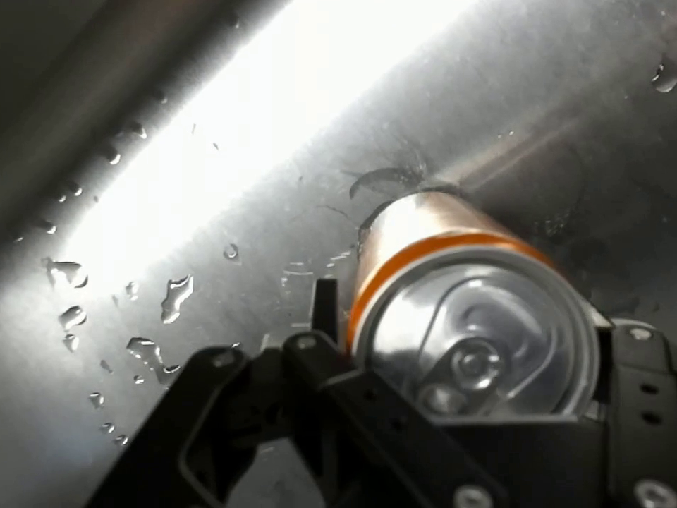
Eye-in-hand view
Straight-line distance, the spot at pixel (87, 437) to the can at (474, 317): 23 cm.
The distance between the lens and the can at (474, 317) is 11 cm.
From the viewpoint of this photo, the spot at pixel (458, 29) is 20 cm away.
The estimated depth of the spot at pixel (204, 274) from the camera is 24 cm.
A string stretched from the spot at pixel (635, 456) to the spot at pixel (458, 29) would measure 17 cm.
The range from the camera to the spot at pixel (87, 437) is 27 cm.
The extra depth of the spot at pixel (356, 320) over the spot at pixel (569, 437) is 3 cm.
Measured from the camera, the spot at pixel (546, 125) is 20 cm away.
